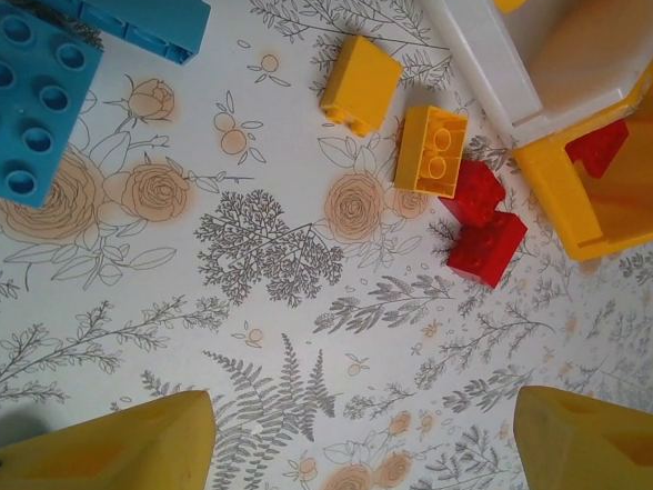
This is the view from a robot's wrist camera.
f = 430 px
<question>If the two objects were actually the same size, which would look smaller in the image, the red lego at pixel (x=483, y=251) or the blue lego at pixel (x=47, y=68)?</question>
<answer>The red lego.</answer>
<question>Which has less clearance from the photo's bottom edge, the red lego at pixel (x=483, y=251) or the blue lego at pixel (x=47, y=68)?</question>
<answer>The red lego.</answer>
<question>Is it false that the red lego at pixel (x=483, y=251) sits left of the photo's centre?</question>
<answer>Yes.</answer>
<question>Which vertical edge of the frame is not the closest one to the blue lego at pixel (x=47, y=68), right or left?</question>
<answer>Right.</answer>
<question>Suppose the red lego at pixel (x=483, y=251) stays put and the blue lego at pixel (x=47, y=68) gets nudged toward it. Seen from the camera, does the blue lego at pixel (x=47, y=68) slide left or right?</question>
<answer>Right.</answer>
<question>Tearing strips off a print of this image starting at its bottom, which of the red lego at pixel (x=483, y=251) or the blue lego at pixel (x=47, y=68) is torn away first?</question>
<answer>The red lego.</answer>
